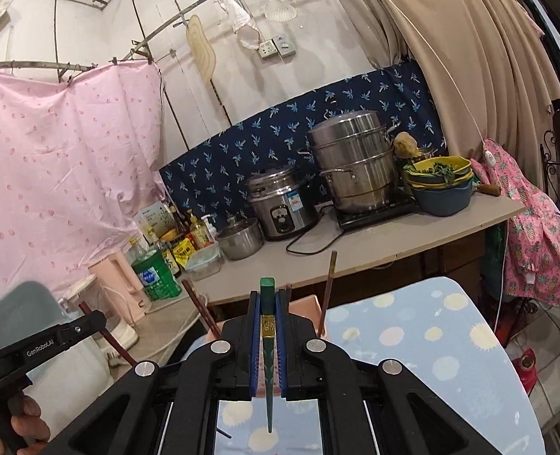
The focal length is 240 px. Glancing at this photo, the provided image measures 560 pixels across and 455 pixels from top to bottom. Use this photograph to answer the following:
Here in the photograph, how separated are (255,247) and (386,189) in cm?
53.8

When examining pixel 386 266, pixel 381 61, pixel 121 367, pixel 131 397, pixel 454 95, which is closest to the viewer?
pixel 131 397

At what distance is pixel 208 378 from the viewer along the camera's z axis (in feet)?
0.193

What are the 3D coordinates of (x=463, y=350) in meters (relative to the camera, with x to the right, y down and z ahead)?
(0.301, 0.191, 0.274)

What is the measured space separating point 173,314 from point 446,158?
3.412ft

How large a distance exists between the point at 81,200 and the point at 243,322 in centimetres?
97.7

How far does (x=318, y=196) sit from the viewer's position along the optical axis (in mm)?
1194

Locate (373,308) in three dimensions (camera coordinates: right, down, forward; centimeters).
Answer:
(20.2, 17.0, 47.5)

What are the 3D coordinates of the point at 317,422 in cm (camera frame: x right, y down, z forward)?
(6.1, 29.2, 28.0)

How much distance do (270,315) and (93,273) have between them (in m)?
0.784

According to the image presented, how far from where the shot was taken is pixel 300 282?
2.108ft

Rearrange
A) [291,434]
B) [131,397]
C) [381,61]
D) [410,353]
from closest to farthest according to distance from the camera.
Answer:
[131,397] < [291,434] < [410,353] < [381,61]

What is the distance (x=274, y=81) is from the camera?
109.2 centimetres

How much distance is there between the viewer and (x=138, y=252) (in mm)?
983

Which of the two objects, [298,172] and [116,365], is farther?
[298,172]

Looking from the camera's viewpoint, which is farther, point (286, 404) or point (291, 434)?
point (286, 404)

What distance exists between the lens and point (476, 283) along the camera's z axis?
69.9 cm

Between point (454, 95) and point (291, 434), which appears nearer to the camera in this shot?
point (291, 434)

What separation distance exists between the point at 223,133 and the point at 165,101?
1.579 feet

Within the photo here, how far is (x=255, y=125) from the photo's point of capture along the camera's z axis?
1.075 meters

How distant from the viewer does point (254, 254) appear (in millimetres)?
946

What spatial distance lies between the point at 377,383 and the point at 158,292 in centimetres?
87.5

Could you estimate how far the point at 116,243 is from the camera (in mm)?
865
